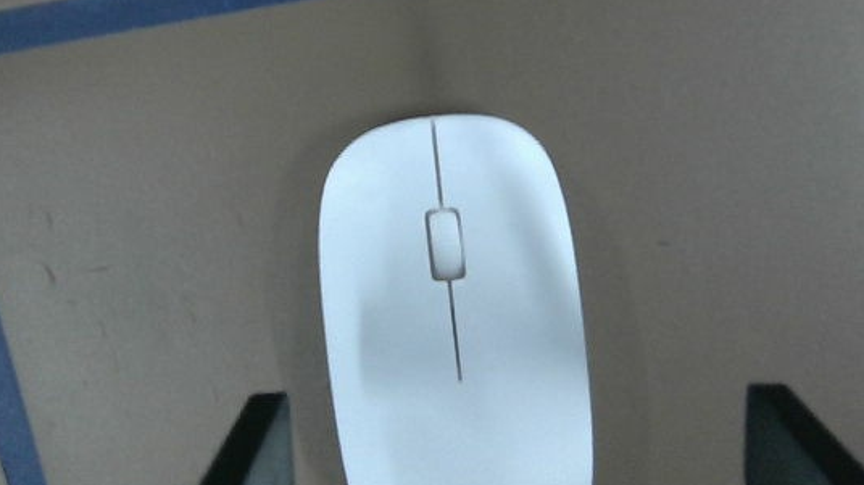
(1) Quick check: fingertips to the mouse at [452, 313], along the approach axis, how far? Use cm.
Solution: approx. 1.0cm
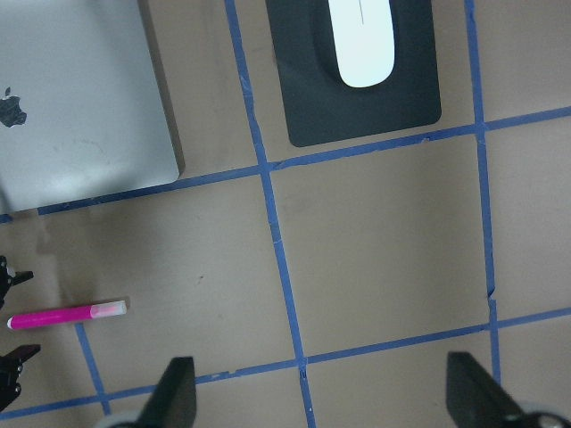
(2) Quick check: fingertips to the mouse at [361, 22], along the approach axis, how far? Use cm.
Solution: approx. 28.0cm
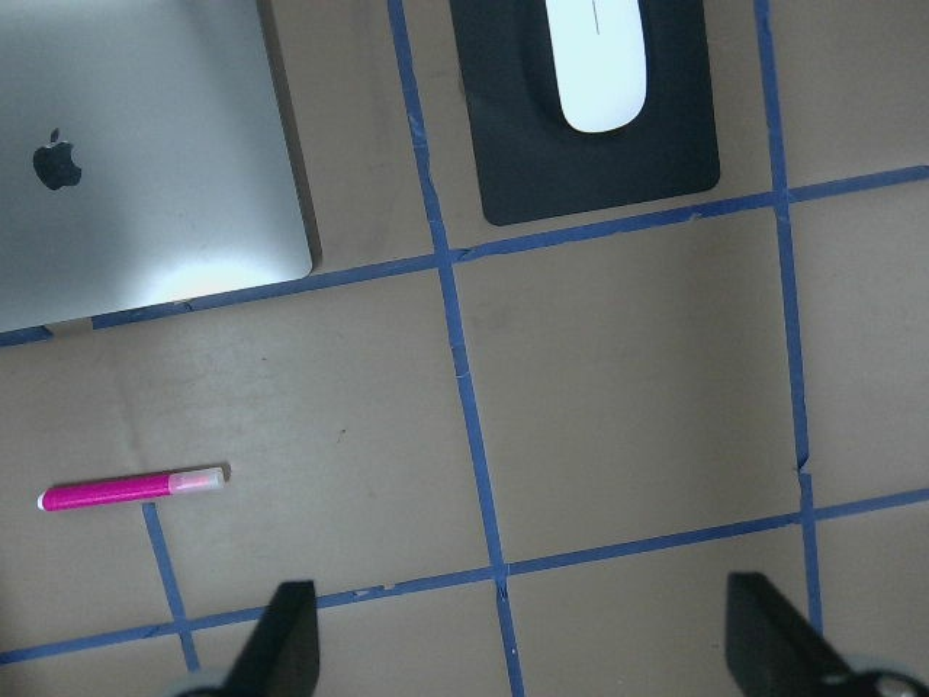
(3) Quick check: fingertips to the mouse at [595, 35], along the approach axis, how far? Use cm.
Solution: approx. 30.6cm
